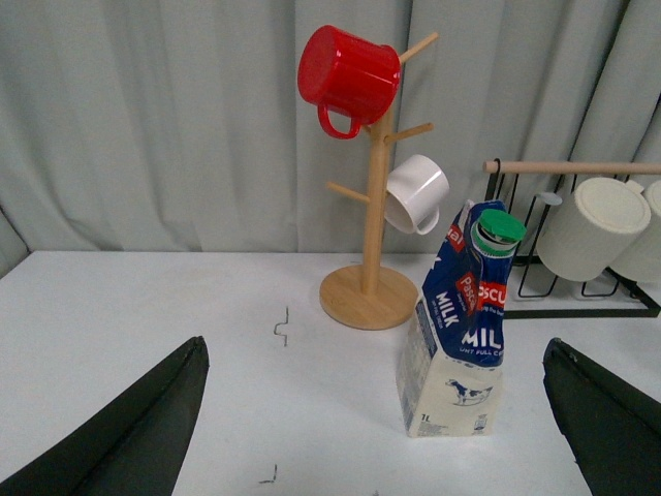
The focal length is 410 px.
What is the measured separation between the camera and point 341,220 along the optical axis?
23.13 inches

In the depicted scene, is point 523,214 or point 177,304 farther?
point 523,214

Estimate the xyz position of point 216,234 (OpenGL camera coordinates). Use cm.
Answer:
(-16.7, 3.0, -60.4)

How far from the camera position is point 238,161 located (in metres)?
0.527

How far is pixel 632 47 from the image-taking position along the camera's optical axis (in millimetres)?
451

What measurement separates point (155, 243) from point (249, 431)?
356 millimetres

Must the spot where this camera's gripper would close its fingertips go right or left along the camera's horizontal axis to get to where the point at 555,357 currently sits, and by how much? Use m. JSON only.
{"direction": "right", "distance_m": 0.044}

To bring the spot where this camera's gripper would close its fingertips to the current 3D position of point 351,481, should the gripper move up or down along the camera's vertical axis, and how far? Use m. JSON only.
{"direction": "down", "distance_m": 0.164}

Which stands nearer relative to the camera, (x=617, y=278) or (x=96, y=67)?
(x=96, y=67)

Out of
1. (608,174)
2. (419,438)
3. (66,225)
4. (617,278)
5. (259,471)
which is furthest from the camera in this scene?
(66,225)

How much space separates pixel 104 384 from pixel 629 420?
458mm

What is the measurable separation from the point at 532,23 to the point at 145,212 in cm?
53.6

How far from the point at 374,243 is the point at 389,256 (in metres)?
0.154

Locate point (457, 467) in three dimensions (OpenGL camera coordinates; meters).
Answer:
(0.107, -0.180, -0.346)

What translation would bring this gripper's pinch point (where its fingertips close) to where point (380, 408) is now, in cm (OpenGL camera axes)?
(3.9, -12.7, -29.5)

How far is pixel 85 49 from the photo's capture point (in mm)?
444

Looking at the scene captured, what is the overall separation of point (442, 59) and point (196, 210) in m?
0.365

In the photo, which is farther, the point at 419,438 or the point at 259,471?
the point at 419,438

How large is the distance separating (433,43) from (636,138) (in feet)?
0.978

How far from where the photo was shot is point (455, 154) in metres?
0.526

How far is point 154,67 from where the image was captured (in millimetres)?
468

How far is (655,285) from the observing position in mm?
567

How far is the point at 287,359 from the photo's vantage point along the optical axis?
451 millimetres

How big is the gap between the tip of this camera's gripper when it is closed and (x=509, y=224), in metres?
0.200

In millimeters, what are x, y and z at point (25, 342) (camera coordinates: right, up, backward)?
(-350, -101, -468)

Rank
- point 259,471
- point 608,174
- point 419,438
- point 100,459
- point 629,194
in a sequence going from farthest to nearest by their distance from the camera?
point 608,174
point 629,194
point 419,438
point 259,471
point 100,459

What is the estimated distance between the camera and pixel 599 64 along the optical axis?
1.573 ft
